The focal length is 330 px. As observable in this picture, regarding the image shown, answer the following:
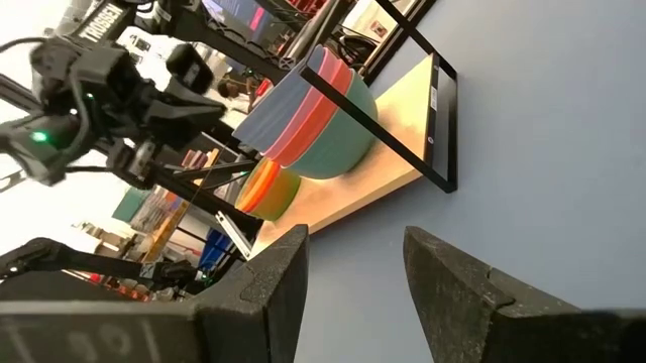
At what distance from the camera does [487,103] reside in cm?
33.6

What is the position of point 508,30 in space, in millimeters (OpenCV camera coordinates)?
(213, -180, 381)

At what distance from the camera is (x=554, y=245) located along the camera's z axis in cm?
19.5

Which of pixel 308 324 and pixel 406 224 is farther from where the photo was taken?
pixel 308 324

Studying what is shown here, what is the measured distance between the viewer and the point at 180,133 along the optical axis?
380 mm

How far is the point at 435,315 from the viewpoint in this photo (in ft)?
0.280

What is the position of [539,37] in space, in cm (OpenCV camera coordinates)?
(21.4, -14.6, 32.5)

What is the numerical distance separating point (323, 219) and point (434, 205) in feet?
0.449

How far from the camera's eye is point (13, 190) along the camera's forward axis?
319.4cm

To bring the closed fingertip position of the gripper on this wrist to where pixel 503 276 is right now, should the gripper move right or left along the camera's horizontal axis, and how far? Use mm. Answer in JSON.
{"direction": "right", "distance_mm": 27}

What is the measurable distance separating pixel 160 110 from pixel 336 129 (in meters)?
0.194

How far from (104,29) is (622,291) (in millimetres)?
639

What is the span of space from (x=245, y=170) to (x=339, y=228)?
1.323 ft

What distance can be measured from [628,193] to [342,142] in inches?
9.39

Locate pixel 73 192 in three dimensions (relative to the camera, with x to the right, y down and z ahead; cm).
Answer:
(-261.9, 9.1, 333.9)

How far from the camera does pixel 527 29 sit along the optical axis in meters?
0.349

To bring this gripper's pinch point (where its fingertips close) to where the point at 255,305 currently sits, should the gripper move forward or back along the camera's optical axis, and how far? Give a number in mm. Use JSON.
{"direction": "back", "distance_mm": 51}

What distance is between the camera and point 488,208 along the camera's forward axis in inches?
10.04

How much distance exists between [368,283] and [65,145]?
0.362 meters

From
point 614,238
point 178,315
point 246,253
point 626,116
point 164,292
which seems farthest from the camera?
point 164,292

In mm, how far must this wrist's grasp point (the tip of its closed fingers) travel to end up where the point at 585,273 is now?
146

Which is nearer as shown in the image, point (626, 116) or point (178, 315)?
point (178, 315)

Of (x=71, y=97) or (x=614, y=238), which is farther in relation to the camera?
(x=71, y=97)

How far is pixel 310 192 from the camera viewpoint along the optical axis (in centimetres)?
50.3

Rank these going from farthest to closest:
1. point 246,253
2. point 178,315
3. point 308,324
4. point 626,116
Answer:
point 246,253, point 308,324, point 626,116, point 178,315

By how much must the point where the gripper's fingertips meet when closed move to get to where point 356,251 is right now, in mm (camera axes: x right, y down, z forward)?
(24, 61, 273)

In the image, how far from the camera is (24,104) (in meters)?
0.651
